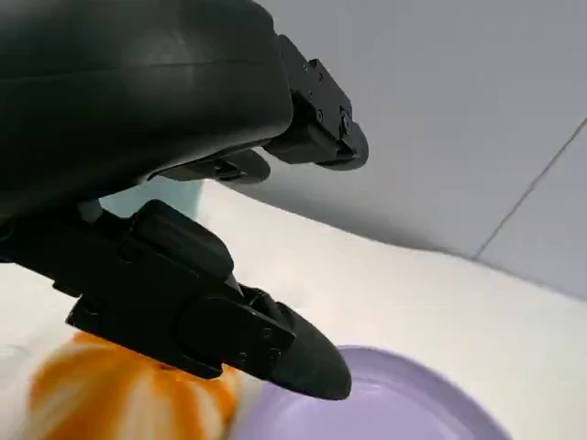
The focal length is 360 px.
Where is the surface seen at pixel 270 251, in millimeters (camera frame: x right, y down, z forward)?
(-29, 31, 370)

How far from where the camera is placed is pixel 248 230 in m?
0.39

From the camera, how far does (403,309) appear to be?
0.35 m

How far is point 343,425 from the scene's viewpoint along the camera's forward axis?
24.0cm

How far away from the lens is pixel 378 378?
274mm

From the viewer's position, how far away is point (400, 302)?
361 millimetres

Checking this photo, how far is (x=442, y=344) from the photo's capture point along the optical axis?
0.33m

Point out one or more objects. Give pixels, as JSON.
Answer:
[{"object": "bread", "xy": [109, 397]}]

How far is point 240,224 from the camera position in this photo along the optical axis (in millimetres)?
396

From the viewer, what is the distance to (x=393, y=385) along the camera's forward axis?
0.27m
